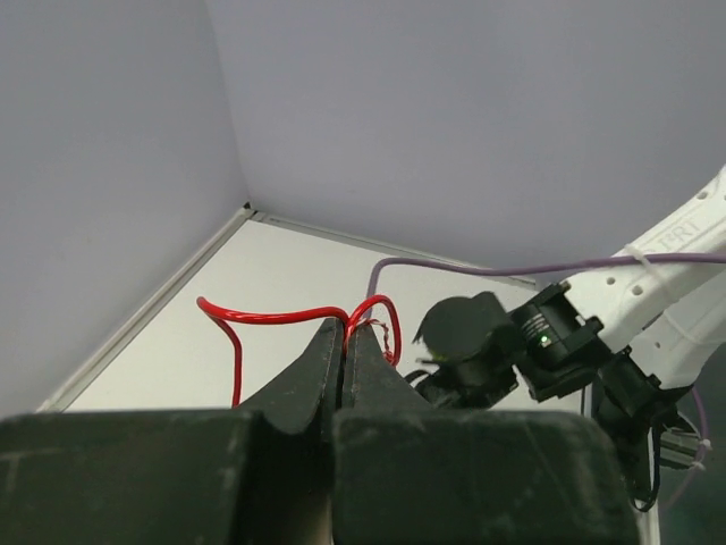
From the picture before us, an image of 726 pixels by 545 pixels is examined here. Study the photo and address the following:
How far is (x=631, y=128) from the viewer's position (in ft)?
2.144

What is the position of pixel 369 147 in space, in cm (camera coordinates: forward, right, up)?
(83.6, 0.5, 24.8)

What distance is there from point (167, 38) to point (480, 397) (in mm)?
712

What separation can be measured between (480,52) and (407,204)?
31.2 centimetres

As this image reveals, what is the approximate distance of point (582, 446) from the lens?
0.032 m

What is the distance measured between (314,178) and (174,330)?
0.412 meters

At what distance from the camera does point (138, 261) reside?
765 mm

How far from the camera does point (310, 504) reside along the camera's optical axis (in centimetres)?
6.1

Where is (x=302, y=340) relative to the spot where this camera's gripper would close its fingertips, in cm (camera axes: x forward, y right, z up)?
(56.5, -9.7, -8.2)

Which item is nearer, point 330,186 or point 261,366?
point 261,366

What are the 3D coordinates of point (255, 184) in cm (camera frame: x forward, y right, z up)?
(100.5, -25.1, 21.4)

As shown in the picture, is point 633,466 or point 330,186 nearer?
point 633,466

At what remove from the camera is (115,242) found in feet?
2.321

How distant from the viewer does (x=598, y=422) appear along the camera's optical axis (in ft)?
1.968

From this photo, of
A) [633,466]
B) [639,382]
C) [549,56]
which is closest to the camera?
[639,382]

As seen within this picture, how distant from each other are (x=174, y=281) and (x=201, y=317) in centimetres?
11.6

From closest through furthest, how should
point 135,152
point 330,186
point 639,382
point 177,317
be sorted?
point 639,382 → point 135,152 → point 177,317 → point 330,186

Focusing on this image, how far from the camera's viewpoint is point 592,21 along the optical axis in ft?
1.919

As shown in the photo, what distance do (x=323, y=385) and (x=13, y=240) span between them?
2.108ft

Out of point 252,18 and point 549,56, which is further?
point 252,18

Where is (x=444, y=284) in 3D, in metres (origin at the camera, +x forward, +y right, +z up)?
(0.836, 0.146, -0.010)

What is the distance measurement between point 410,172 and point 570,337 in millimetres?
538

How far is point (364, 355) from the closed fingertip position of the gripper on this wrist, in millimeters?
44

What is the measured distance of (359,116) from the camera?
2.630 feet

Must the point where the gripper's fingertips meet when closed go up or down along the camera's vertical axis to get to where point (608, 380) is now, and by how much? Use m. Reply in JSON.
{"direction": "down", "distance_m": 0.112}

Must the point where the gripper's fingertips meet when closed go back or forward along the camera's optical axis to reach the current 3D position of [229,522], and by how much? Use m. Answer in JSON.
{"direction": "back", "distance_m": 0.116}

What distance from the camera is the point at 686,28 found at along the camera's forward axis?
0.557 meters
